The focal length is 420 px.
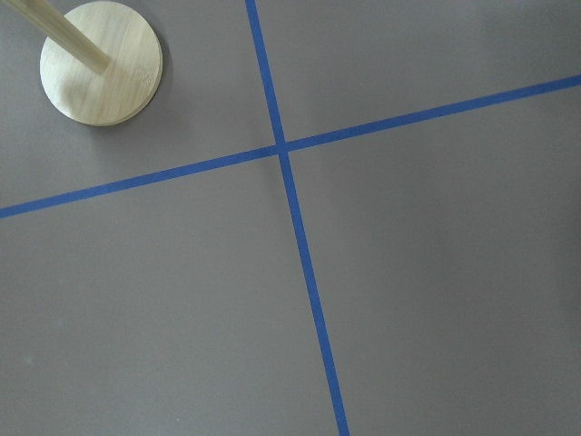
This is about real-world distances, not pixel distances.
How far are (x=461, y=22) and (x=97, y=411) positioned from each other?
542mm

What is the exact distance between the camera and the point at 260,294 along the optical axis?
427 millimetres

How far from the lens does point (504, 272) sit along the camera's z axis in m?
0.414

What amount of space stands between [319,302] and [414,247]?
10.9 cm

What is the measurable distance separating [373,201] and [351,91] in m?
0.114

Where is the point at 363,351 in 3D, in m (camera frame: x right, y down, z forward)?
(0.072, 0.130, 0.419)

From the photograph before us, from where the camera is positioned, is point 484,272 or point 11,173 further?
point 11,173

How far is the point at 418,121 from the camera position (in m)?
0.424

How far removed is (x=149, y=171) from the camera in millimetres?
437

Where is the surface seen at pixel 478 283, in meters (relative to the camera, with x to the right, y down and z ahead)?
(0.185, 0.062, 0.415)

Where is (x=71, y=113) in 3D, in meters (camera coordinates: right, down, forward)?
(-0.226, -0.110, 0.433)

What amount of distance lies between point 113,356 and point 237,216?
0.192 meters

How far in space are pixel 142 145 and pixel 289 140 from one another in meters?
0.153

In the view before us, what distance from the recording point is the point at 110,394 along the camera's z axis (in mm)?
432

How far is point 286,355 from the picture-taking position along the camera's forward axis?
0.423 m

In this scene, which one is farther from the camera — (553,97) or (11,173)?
(11,173)

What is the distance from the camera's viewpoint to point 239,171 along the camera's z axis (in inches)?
17.01

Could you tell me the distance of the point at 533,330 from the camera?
0.411m

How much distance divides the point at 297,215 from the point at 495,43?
0.263 meters

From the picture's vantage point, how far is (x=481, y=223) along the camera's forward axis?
16.41 inches
